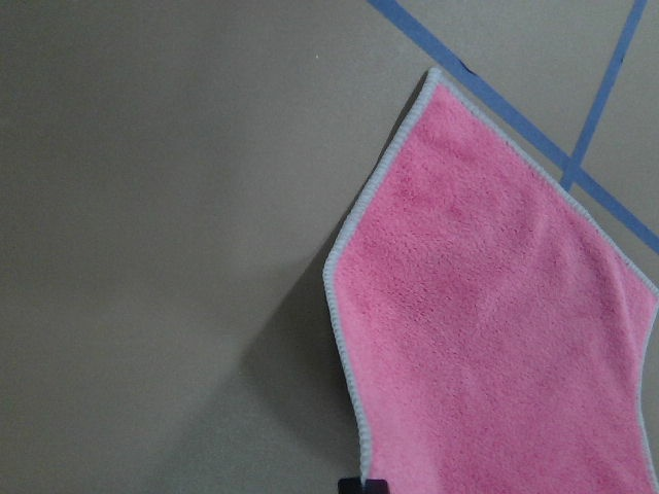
**Camera distance of the spot at pixel (49, 343)?
[a] 32.5 centimetres
[b] 19.2 centimetres**
b

**Does the spot at pixel (425, 90) lie beyond 36 centimetres of the camera?
[a] Yes
[b] No**
b

**is the spot at pixel (98, 153) more distant from the lens than the spot at pixel (268, 272)
[a] Yes
[b] No**
b

**How far away does the spot at pixel (354, 319) sit from the point where this was shot?
[a] 49.9 centimetres
[b] 23.9 centimetres**
b

**The spot at pixel (98, 153) to the spot at pixel (323, 93), how far?
[a] 19.4 centimetres
[b] 10.4 centimetres**
b

